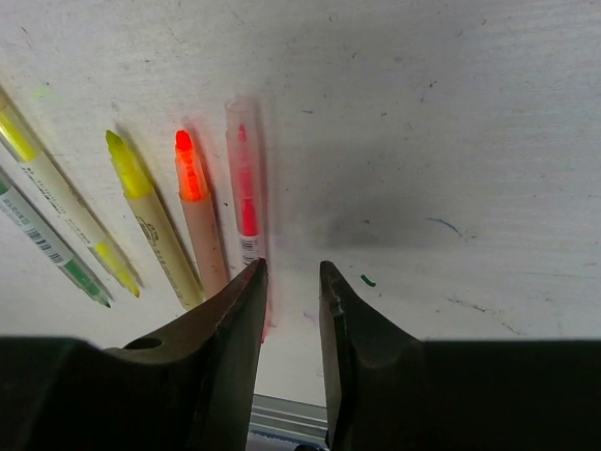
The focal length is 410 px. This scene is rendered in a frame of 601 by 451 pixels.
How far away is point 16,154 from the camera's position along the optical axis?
15.4 cm

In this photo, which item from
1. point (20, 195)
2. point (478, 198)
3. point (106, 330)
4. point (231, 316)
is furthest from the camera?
point (106, 330)

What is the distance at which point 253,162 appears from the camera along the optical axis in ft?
0.44

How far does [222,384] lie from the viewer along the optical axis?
0.08 metres

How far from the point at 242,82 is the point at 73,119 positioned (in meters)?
0.07

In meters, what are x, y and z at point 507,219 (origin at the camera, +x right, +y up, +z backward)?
(0.064, 0.002, -0.124)

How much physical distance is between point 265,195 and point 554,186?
9.0 cm

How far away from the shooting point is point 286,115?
0.12 m

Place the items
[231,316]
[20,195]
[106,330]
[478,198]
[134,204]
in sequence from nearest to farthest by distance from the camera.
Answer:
1. [231,316]
2. [478,198]
3. [134,204]
4. [20,195]
5. [106,330]

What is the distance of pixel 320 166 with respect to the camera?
129 millimetres

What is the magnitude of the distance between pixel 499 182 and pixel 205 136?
0.09 metres

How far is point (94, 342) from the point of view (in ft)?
1.05

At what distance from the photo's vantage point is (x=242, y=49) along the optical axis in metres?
0.11

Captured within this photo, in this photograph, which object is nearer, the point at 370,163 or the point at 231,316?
the point at 231,316

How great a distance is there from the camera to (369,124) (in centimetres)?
11.3

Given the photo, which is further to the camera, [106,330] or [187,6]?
[106,330]

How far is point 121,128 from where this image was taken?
0.462 feet

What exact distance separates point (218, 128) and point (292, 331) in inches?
4.89

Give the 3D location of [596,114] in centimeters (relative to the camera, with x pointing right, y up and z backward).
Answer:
(7.1, 2.6, -9.4)

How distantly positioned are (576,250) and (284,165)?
0.317 ft

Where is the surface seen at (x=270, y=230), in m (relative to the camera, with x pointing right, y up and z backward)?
(-0.011, -0.002, -0.159)

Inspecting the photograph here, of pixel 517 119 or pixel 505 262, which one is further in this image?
pixel 505 262

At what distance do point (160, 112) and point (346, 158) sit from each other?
6.2 cm
